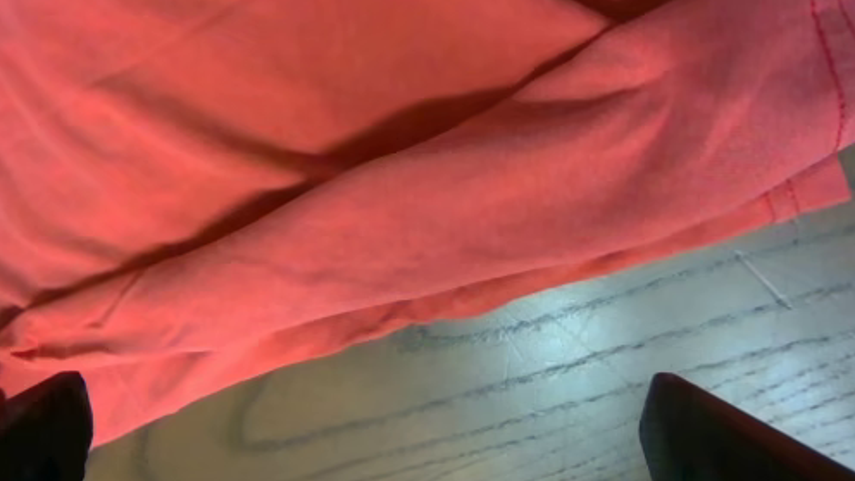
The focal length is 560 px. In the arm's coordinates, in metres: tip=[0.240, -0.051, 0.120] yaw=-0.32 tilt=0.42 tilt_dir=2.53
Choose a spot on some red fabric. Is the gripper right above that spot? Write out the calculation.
Red fabric: pixel (224, 137)
Where the gripper would land: (499, 211)
Offset right in the picture ≈ -0.127 m
Offset up in the picture ≈ 0.016 m
Picture right, in the arm's axes = (cos(yaw), sin(yaw)) = (cos(-0.32), sin(-0.32)) = (0.949, -0.315)
Picture up, in the arm's axes = (-sin(yaw), cos(yaw)) = (0.315, 0.949)
Move = offset right · picture right + offset up · picture up = -0.127 · (0.949, -0.315) + 0.016 · (0.315, 0.949) = (-0.115, 0.055) m
Target = tip + move = (0.240, -0.051) + (-0.115, 0.055) = (0.125, 0.004) m
Distance to move = √((-0.115)² + 0.055²) = 0.127 m
Lined up (within 0.02 m)? 0.127 ≥ 0.02, so no
